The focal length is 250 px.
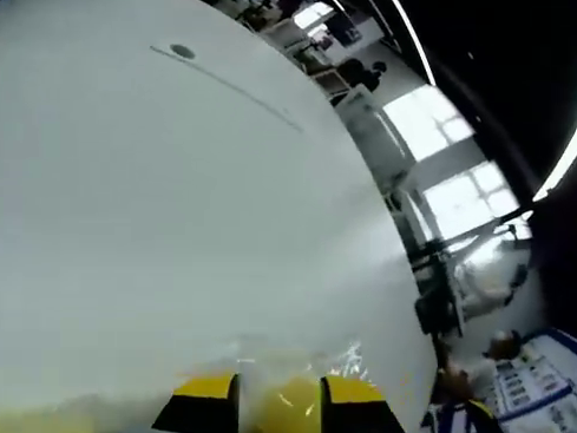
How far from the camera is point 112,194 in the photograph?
11.7cm

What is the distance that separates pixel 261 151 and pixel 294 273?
0.141m

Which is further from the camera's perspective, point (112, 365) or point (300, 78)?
point (300, 78)

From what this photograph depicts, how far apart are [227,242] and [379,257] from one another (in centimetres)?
34.2

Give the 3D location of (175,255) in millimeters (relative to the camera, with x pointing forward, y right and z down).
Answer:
(133, -65, 21)

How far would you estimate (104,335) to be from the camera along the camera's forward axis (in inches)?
3.14

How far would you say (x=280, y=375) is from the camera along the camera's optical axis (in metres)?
0.143

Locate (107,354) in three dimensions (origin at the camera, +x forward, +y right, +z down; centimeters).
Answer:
(7.6, -8.1, 5.7)

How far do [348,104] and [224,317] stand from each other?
105.8 centimetres

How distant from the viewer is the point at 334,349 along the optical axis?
0.204 meters

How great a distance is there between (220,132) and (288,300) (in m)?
0.169

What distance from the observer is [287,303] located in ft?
0.611

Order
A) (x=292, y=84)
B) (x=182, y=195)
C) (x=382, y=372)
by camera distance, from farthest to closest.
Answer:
1. (x=292, y=84)
2. (x=382, y=372)
3. (x=182, y=195)

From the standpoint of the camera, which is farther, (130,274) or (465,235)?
(465,235)

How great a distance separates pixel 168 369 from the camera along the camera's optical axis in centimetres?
9.4

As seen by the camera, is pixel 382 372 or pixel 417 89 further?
pixel 417 89

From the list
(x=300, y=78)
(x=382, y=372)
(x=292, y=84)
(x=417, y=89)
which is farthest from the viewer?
(x=417, y=89)

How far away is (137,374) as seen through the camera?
0.266 feet

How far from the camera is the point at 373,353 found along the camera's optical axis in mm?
259

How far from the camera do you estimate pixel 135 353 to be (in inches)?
3.41

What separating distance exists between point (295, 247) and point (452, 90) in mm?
4790

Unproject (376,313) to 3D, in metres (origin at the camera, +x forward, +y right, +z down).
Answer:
(0.316, 0.126, 0.132)

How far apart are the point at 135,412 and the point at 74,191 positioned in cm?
11.6
